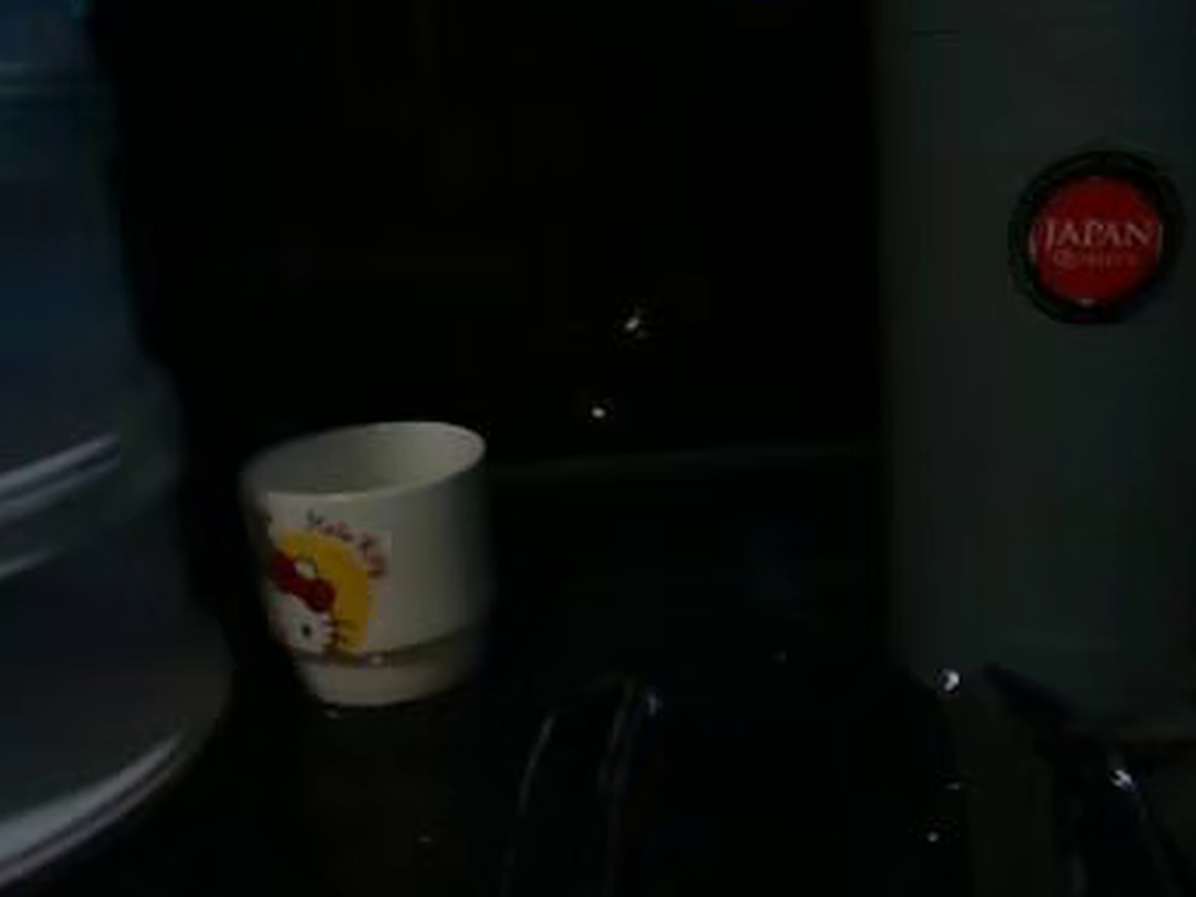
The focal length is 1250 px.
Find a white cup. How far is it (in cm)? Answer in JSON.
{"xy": [365, 516], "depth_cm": 40.8}
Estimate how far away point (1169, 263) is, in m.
0.354
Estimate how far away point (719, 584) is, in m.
0.527
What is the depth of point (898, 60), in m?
0.369
